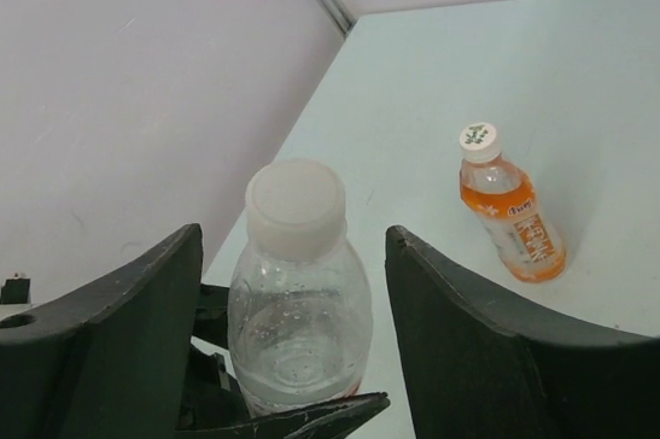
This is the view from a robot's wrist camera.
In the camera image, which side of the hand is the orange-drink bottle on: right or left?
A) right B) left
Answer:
A)
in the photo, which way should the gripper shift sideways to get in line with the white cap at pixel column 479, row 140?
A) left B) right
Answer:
B)
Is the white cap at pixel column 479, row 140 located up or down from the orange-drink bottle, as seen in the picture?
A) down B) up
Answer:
B)
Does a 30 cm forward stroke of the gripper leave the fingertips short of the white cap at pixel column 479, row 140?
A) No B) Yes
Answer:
A)
